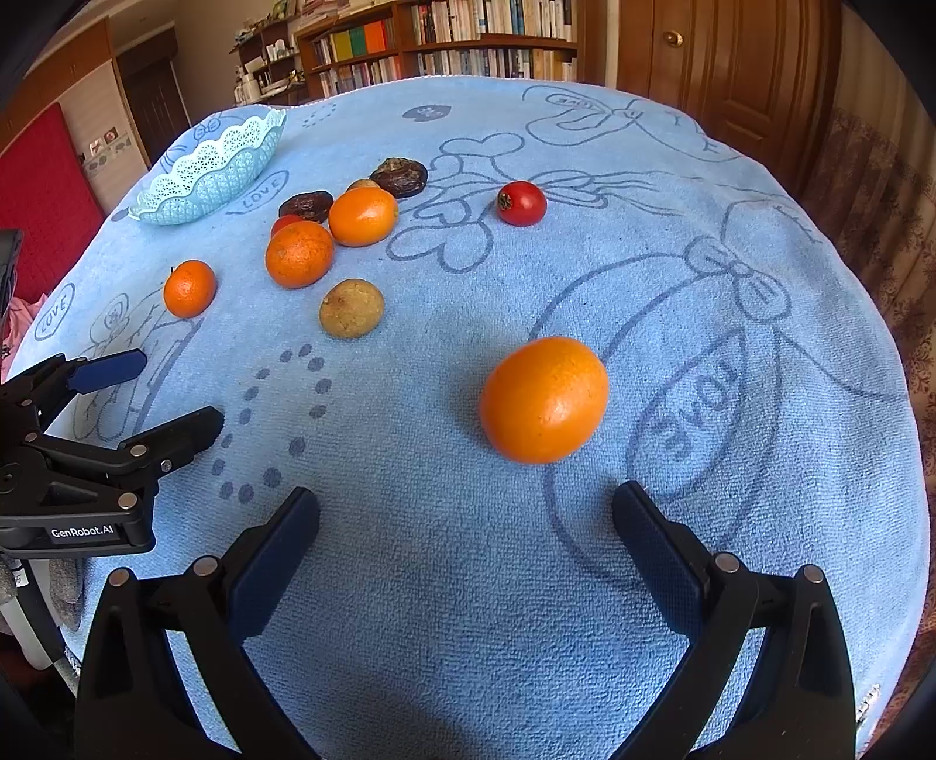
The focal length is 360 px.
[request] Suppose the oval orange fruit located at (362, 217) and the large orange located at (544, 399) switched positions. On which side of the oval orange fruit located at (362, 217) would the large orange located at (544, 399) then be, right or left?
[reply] left
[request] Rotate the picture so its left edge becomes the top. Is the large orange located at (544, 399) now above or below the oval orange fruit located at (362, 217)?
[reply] below
